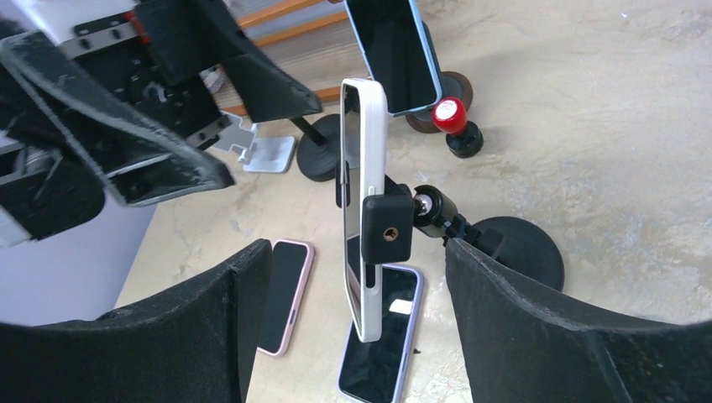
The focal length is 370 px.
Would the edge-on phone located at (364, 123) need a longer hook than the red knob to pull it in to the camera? No
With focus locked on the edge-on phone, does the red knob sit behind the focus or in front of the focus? Behind the focus
